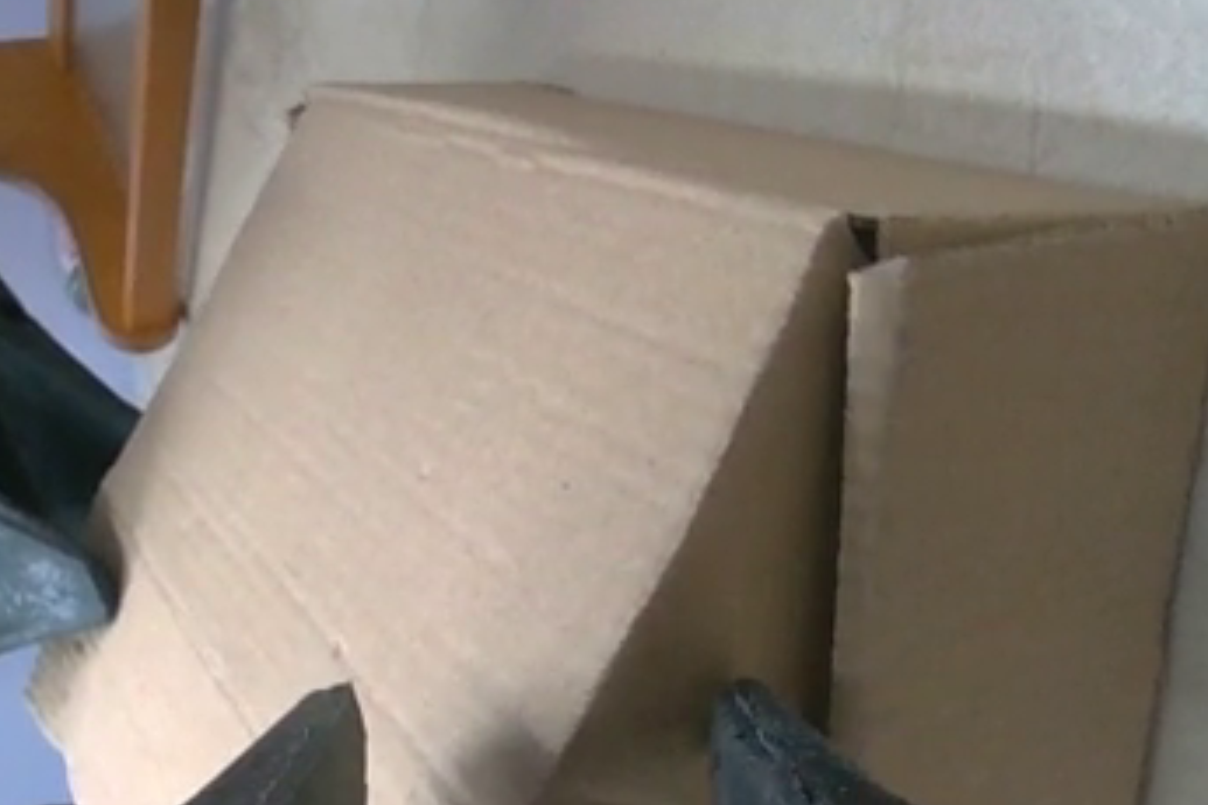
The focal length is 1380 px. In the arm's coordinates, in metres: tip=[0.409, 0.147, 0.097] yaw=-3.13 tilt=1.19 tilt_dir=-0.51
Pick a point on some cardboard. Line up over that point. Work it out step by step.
Cardboard: at (572, 411)
Going straight down, the gripper lands at: (534, 696)
Error right in the picture ≈ -0.017 m (measured in the arm's xy plane; from this camera angle, the point appears right of the landing spot)
Error up in the picture ≈ 0.026 m
Picture right, in the arm's axes = (cos(yaw), sin(yaw)) = (cos(-3.13), sin(-3.13)) = (-1.000, -0.012)
Picture up, in the arm's axes = (-sin(yaw), cos(yaw)) = (0.012, -1.000)
Move = error right × picture right + error up × picture up = -0.017 × (-1.000, -0.012) + 0.026 × (0.012, -1.000) = (0.017, -0.026) m
New position = tip + move = (0.409, 0.147) + (0.017, -0.026) = (0.426, 0.121) m
Distance to move = √(0.017² + (-0.026)²) = 0.031 m
Lined up already (within 0.02 m)? 0.031 ≥ 0.02, so no
